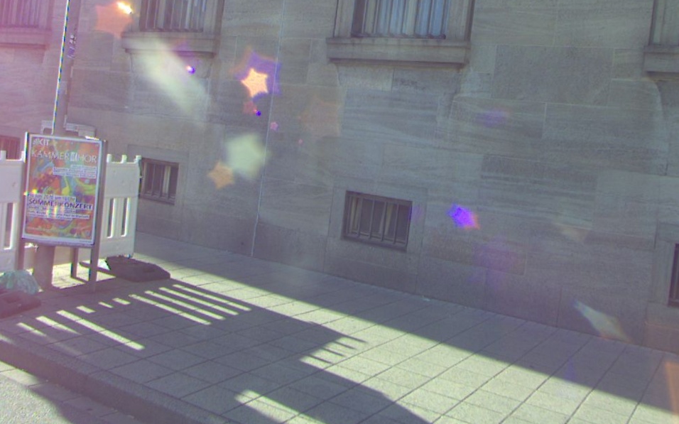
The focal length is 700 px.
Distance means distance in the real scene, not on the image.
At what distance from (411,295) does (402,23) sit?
2.80 meters

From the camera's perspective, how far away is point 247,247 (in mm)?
8502

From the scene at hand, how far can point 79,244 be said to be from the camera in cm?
588

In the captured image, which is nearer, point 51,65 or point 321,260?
point 321,260

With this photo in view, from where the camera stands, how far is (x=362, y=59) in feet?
25.0

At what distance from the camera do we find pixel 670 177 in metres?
6.22

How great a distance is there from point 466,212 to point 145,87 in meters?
4.83

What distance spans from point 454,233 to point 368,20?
2.55 metres

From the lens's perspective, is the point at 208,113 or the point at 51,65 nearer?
the point at 208,113

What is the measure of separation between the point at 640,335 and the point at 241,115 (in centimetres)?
501

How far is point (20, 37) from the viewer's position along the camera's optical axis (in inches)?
418

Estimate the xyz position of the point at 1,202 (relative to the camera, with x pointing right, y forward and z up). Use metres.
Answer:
(-2.75, 5.66, 0.07)

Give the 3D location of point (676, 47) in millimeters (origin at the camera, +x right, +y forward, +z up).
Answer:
(2957, 6133, 1391)

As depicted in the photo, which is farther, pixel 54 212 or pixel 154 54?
pixel 154 54

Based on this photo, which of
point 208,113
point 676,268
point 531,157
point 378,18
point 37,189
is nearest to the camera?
point 37,189

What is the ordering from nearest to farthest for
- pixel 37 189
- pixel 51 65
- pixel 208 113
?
pixel 37 189
pixel 208 113
pixel 51 65

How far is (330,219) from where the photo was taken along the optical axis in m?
7.97

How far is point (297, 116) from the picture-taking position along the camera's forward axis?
8.20 meters

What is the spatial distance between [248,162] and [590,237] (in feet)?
13.3

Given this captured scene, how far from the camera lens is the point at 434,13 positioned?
7.56 metres

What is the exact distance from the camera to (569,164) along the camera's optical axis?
667 cm

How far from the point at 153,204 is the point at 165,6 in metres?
2.70

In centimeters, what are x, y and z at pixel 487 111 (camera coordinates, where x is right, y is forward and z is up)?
(149, 706, 98)
